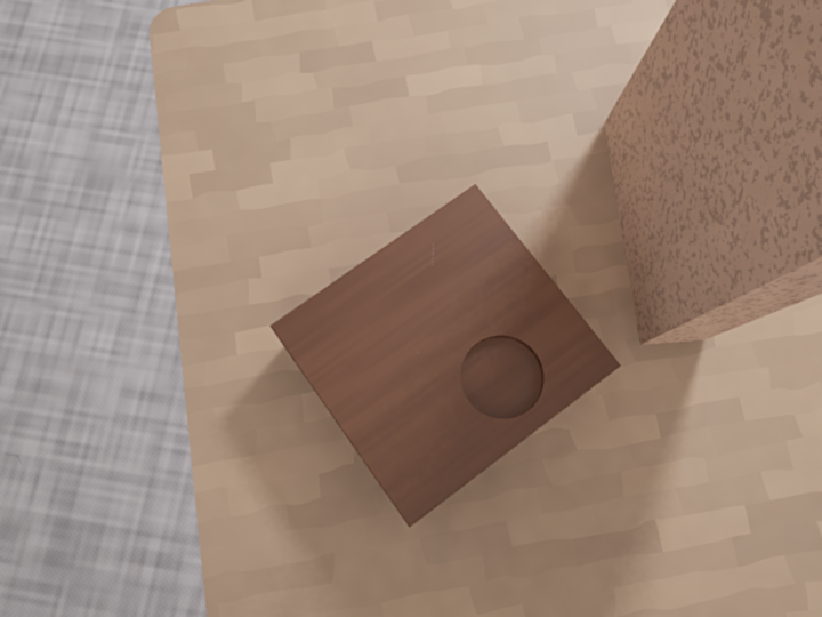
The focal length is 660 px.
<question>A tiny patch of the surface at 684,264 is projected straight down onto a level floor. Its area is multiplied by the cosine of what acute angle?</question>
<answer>90 deg</answer>
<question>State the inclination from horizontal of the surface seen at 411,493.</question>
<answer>0 deg</answer>
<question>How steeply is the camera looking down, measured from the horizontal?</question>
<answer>77 deg</answer>
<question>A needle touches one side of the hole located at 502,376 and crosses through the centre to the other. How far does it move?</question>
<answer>3.4 centimeters</answer>
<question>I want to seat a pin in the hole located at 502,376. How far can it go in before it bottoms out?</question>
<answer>0.5 centimeters</answer>
